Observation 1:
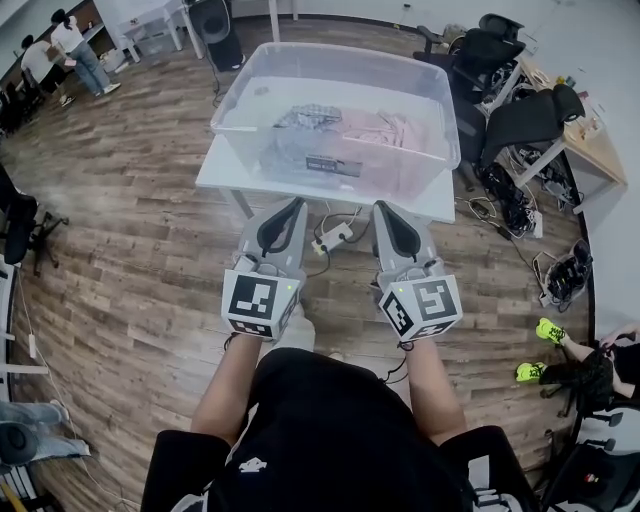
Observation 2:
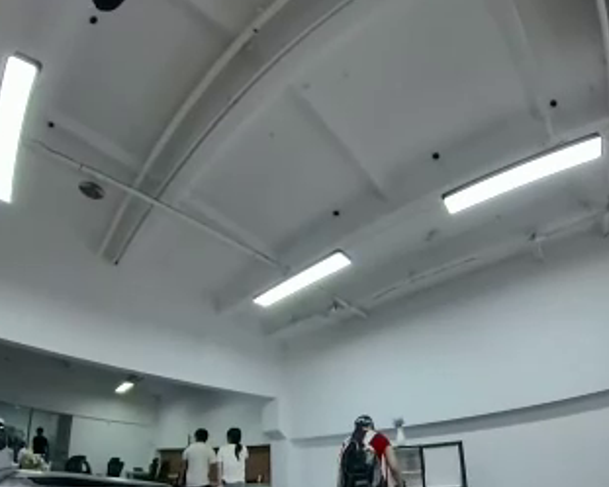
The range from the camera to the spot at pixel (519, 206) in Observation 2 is 2.65 metres.
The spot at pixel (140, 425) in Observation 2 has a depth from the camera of 4.48 metres.
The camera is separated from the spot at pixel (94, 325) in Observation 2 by 2.88 metres.
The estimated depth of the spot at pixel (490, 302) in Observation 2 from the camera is 2.82 metres.
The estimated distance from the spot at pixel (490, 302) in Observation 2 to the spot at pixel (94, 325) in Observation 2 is 4.34 metres.
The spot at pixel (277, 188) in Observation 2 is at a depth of 2.88 metres.
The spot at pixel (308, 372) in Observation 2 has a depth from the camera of 4.07 metres.
